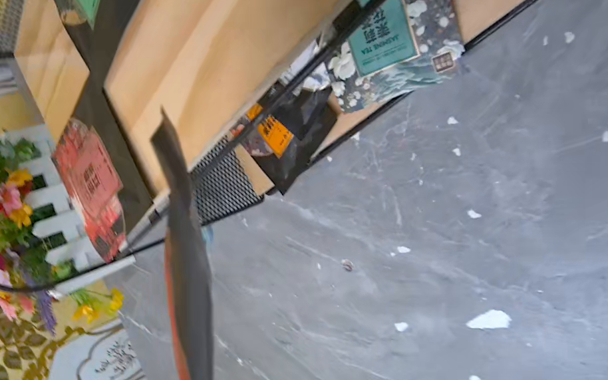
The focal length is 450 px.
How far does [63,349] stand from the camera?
0.628 metres

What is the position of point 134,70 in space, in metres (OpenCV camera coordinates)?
(-0.080, -0.053, 0.206)

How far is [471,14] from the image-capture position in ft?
0.893

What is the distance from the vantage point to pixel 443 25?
27.5 cm

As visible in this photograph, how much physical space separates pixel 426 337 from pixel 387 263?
5.7cm

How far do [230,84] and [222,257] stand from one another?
0.320 meters

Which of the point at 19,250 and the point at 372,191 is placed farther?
the point at 19,250

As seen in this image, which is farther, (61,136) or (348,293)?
(348,293)

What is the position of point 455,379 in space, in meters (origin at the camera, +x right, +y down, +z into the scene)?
(0.104, 0.128, 0.348)

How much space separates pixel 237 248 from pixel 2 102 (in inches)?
22.31

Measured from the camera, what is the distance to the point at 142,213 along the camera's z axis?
229 mm

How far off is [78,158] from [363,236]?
0.706ft

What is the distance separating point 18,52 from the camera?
27.8cm

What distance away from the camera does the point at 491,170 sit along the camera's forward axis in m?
0.301

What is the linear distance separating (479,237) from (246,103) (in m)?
0.197

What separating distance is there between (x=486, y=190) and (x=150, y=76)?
209 millimetres

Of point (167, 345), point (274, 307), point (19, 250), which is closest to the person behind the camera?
point (274, 307)

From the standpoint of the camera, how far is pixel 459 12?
273mm

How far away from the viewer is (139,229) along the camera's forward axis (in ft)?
0.796

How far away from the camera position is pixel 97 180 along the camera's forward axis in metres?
0.250

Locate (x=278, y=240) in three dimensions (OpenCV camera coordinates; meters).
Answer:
(-0.026, 0.044, 0.417)

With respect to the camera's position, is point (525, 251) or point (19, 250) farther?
point (19, 250)

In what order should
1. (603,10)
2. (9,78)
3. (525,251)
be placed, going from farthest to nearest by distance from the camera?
(9,78) → (525,251) → (603,10)
